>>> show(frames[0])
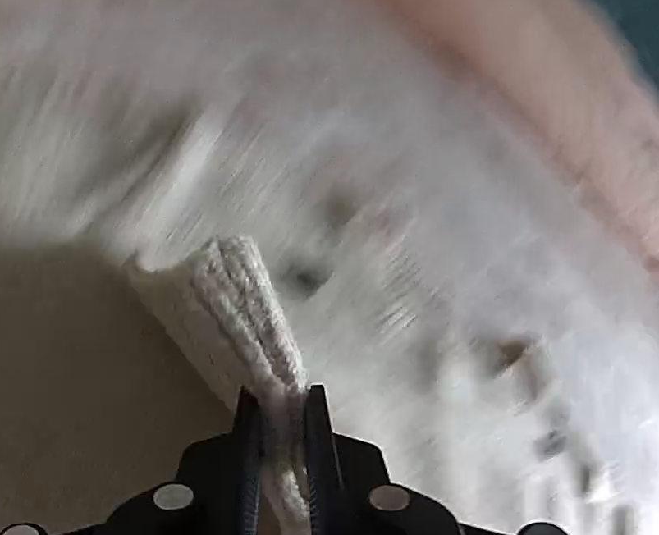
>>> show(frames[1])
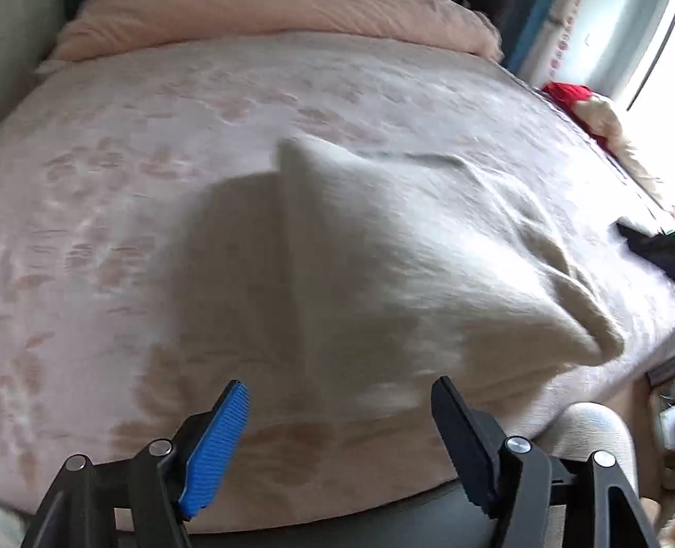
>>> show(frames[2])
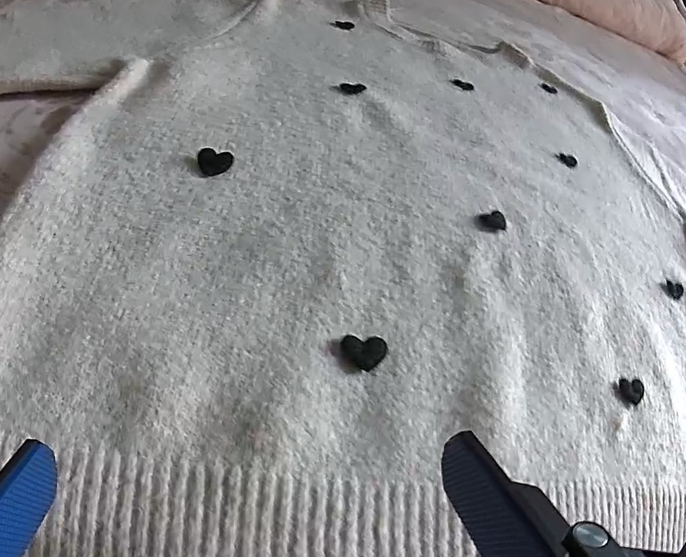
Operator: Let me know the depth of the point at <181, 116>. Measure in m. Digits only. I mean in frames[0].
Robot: 0.213
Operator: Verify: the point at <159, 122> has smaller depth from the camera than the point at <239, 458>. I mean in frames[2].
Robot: no
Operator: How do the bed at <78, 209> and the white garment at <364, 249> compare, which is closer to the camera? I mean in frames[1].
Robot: white garment
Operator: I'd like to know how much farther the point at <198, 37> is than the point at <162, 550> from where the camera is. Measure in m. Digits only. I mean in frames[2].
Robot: 0.201
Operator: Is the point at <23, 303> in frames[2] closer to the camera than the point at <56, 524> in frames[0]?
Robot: no
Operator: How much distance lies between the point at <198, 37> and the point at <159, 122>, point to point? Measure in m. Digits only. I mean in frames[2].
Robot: 0.128
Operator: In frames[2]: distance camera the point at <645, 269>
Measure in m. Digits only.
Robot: 0.278
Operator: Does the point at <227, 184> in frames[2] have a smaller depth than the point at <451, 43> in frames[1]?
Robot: yes
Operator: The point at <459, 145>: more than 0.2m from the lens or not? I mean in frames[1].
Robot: yes
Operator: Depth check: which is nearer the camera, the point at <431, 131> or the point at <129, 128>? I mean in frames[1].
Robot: point at <129, 128>
